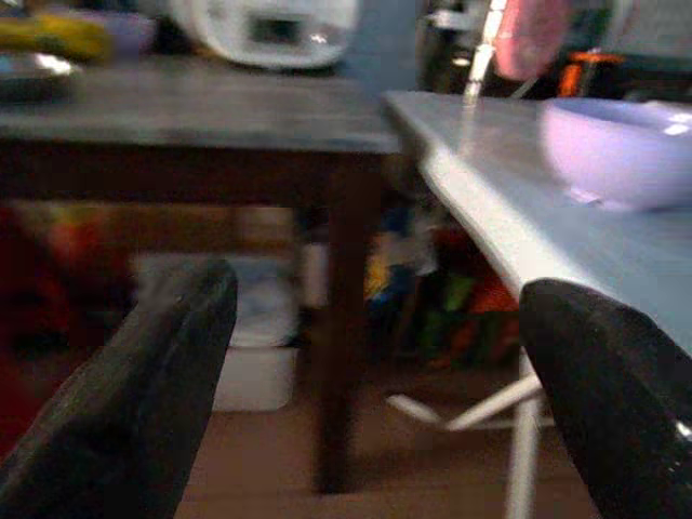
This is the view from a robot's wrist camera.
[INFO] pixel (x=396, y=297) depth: 1004mm
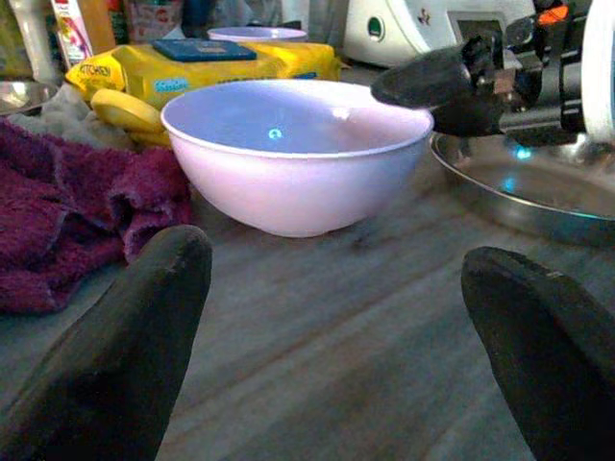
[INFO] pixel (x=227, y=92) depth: 254mm
